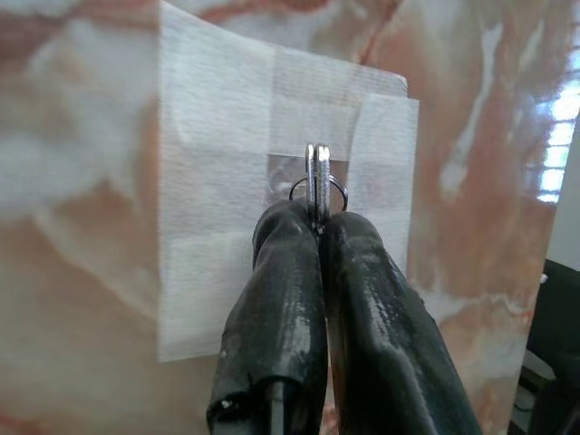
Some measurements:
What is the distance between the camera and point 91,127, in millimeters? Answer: 95 millimeters
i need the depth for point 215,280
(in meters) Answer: 0.118 meters
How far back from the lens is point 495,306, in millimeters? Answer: 204 millimeters
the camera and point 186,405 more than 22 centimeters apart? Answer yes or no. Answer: No
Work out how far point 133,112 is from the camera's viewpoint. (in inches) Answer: 3.9 inches
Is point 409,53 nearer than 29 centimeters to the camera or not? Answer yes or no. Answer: Yes
